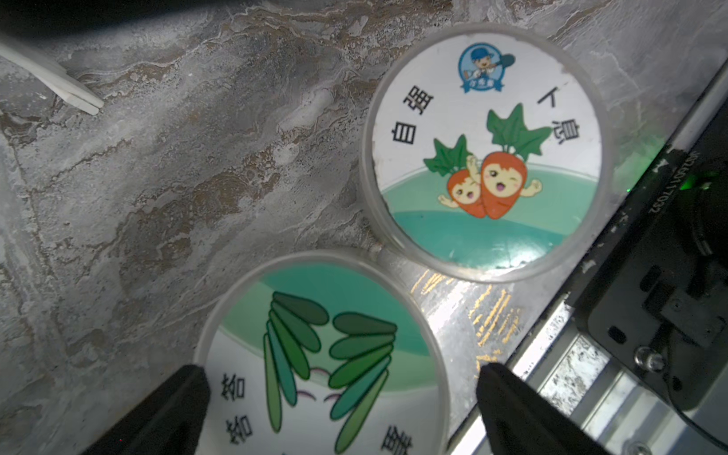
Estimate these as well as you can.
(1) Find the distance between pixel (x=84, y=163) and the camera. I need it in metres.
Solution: 0.179m
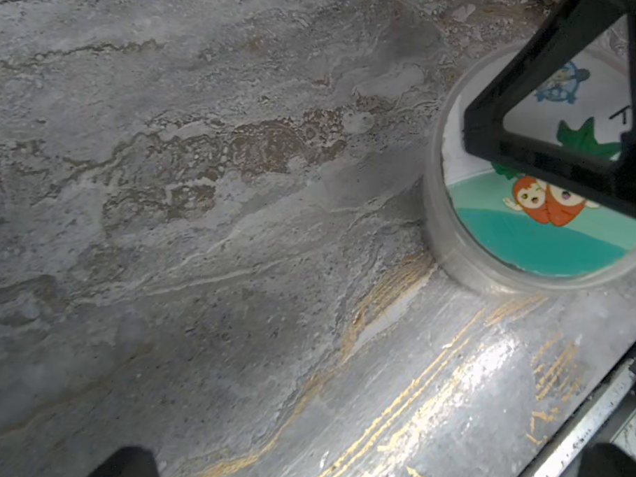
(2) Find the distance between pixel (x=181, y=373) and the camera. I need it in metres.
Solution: 0.218m
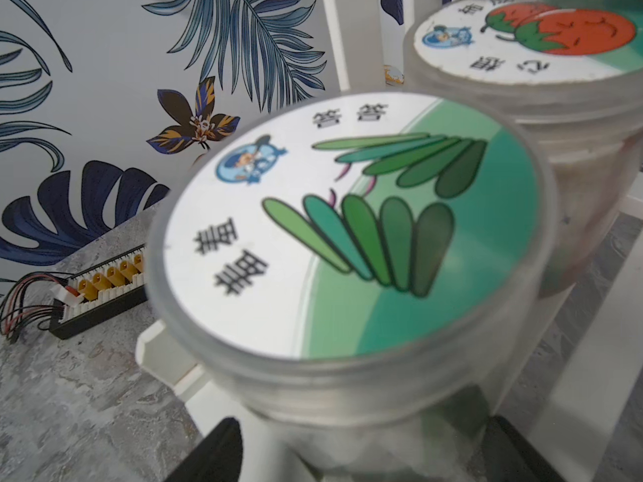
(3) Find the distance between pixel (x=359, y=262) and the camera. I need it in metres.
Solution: 0.060m
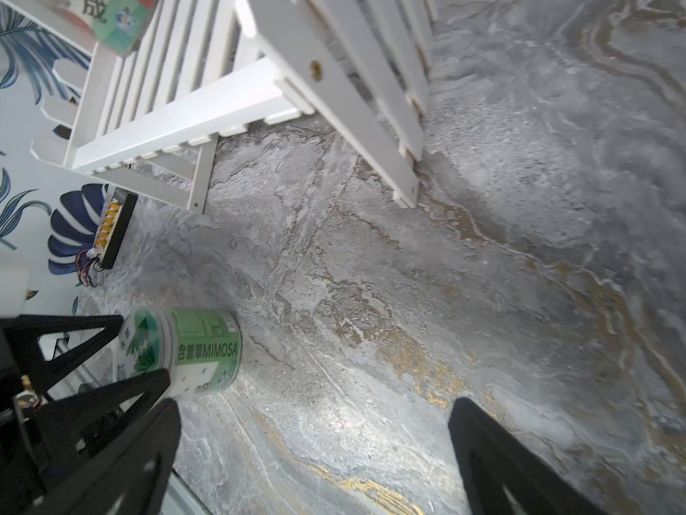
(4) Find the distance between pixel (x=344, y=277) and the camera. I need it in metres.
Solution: 0.248m
